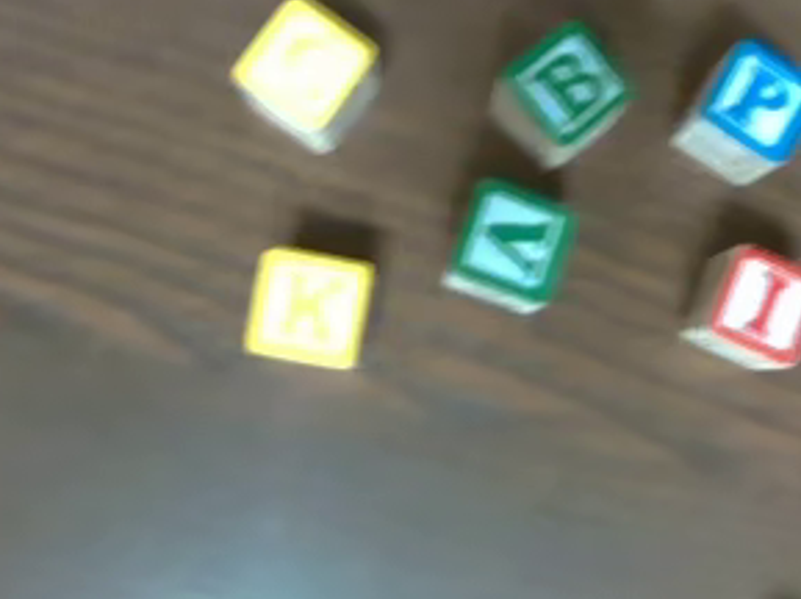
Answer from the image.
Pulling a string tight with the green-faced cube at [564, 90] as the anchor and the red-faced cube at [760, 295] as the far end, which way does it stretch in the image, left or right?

right

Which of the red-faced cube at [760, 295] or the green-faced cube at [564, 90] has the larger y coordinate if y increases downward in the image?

the red-faced cube

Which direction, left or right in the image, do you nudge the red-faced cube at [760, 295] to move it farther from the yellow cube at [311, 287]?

right

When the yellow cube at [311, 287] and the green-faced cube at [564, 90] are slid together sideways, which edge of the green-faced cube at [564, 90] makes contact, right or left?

left

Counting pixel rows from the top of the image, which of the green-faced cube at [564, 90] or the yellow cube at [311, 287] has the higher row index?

the yellow cube

